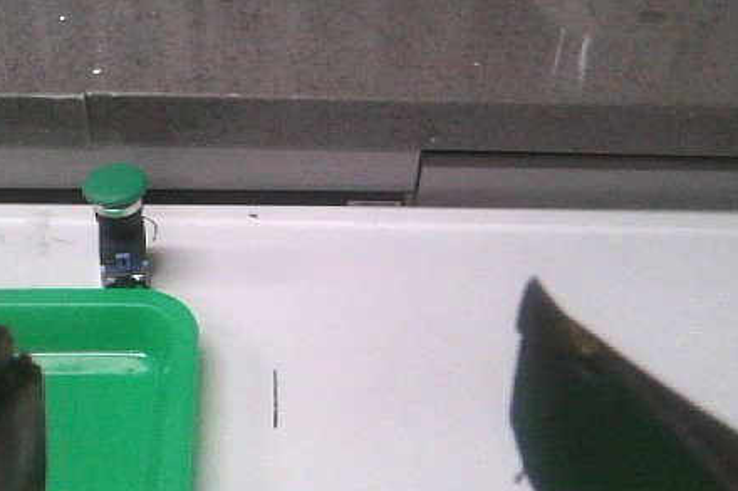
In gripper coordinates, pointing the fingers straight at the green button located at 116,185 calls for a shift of 88 mm to the left and 119 mm down.
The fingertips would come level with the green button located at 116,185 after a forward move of 354 mm.
